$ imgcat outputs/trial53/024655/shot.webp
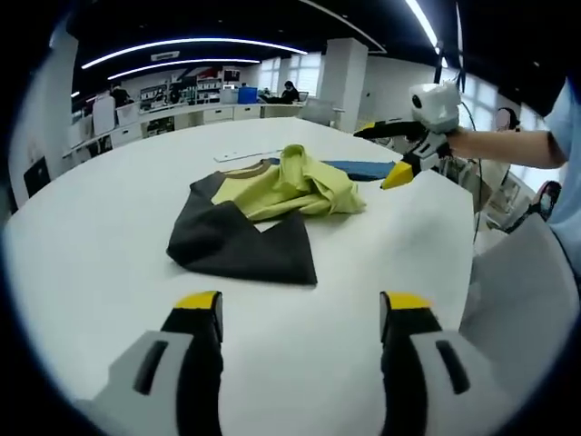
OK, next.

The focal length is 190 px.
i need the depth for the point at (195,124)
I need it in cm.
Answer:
208.5 centimetres
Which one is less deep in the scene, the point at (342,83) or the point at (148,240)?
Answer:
The point at (148,240)
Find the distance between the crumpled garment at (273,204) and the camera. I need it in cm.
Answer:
30.2 centimetres
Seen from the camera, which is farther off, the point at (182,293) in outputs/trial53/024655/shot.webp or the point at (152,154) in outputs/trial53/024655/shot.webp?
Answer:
The point at (152,154) in outputs/trial53/024655/shot.webp
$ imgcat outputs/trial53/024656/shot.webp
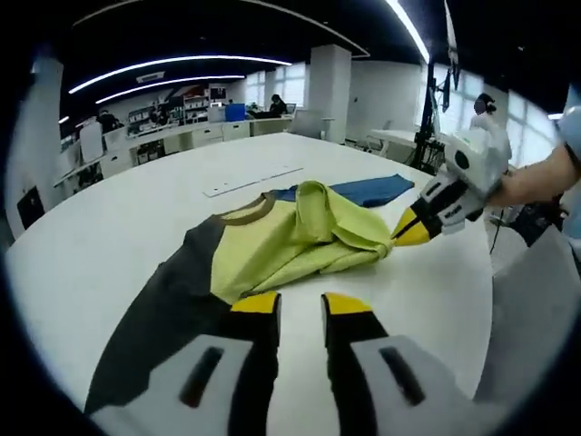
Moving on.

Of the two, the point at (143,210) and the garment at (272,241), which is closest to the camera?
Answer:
The garment at (272,241)
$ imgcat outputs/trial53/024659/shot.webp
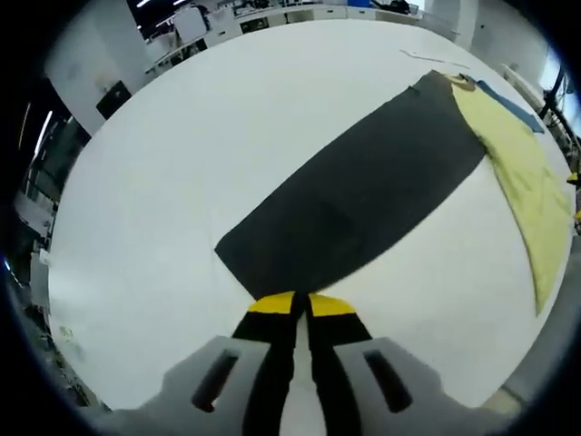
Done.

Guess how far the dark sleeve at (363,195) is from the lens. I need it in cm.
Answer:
16.8 centimetres
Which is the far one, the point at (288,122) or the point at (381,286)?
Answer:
The point at (288,122)
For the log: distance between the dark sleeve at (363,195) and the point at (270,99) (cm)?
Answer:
23.4 centimetres
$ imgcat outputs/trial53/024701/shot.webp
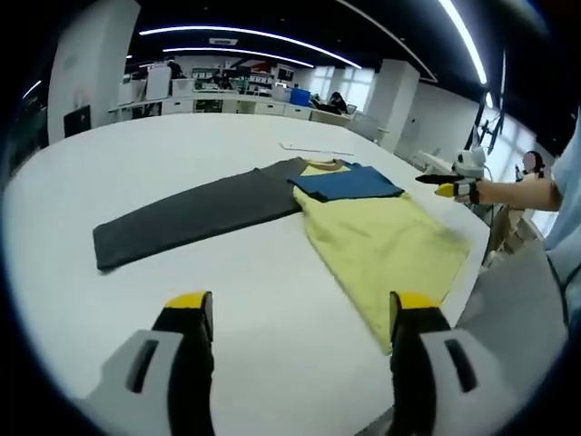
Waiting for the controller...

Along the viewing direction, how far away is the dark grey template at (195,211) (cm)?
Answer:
24.0 centimetres
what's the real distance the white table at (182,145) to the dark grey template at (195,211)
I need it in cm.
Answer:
31.0 centimetres
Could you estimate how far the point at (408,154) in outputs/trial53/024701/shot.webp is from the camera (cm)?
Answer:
421.1 centimetres
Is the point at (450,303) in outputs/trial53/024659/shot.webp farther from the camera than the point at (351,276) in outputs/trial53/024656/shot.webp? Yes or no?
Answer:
No
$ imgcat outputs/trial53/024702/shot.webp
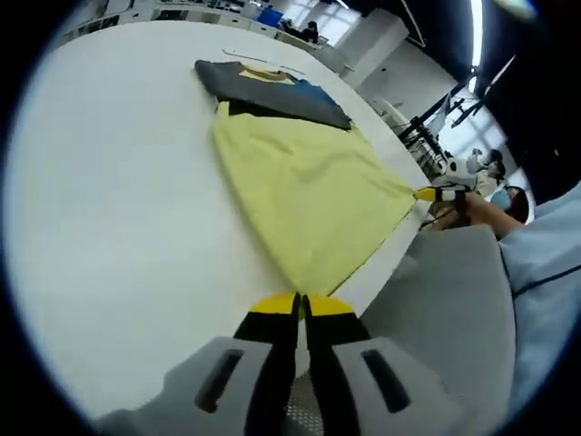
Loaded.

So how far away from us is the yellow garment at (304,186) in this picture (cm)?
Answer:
21.6 centimetres
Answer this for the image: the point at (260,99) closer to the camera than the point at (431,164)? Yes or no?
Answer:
Yes
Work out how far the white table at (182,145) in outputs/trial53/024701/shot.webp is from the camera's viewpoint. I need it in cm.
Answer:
42.4 centimetres
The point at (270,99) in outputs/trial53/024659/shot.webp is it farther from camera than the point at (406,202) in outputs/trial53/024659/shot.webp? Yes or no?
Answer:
Yes
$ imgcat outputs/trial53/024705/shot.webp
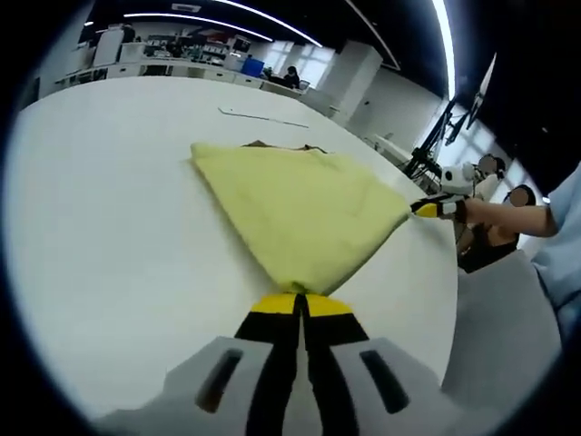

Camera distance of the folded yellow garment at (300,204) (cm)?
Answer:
20.5 centimetres
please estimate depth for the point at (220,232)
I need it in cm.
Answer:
14.7 centimetres
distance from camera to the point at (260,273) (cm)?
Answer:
13.6 centimetres
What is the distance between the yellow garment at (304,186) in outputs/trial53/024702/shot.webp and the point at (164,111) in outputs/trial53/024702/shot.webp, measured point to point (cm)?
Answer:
19.9 centimetres
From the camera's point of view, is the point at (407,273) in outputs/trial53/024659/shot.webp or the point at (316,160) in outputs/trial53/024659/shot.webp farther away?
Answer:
The point at (316,160) in outputs/trial53/024659/shot.webp
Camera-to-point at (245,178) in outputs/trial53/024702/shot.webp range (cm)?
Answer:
17.6 centimetres
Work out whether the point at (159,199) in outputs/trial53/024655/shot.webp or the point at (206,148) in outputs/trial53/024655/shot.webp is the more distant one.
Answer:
The point at (206,148) in outputs/trial53/024655/shot.webp
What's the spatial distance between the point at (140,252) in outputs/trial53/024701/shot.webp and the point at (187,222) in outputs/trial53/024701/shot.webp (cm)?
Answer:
7.8 centimetres
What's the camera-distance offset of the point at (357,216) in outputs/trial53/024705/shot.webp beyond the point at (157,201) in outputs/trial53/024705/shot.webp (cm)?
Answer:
10.6 centimetres
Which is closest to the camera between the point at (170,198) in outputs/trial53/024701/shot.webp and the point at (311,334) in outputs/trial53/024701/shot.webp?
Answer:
The point at (311,334) in outputs/trial53/024701/shot.webp
